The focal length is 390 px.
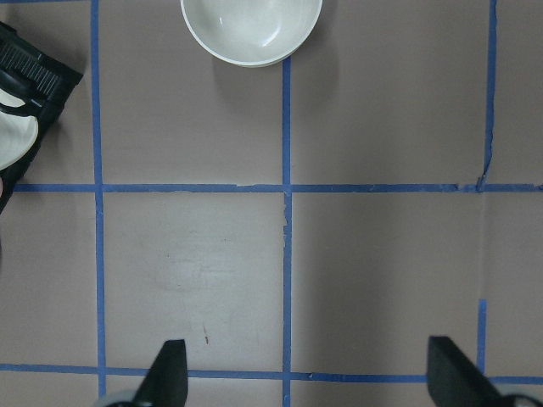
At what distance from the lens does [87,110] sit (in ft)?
1.626

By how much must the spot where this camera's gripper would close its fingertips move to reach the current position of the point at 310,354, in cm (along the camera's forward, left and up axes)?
(33.8, -3.4, -13.1)

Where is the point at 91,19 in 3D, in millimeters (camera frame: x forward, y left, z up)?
(489, 227, 231)

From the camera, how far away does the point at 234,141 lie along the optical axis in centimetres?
48.8

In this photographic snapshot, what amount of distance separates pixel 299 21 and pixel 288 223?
0.774ft

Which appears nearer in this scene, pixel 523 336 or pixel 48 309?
pixel 523 336

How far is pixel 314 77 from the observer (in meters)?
0.478

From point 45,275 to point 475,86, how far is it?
58.8 cm

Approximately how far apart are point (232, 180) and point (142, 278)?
0.172 m

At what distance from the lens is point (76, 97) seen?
49.5cm

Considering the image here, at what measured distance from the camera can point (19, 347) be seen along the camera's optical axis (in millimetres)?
519

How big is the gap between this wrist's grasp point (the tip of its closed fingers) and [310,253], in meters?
0.333

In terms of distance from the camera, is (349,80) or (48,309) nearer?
(349,80)

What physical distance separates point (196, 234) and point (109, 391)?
9.46 inches

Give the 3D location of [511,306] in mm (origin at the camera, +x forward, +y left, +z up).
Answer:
(481, -291, -124)

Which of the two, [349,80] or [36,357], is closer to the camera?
[349,80]

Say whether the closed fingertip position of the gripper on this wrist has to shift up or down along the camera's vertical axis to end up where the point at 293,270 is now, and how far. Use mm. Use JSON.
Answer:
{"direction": "down", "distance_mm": 25}

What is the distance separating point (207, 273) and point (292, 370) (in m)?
0.165

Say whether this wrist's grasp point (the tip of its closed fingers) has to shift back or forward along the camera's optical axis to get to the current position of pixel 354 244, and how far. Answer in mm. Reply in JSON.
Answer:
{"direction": "forward", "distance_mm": 327}

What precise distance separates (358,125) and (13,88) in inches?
16.37

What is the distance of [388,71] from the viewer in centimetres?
47.3

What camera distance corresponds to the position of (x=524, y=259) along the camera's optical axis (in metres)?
0.476

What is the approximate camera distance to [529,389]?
487 mm

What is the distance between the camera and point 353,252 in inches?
19.21

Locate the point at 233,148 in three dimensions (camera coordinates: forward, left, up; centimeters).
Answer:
(48.9, 5.0, 7.0)
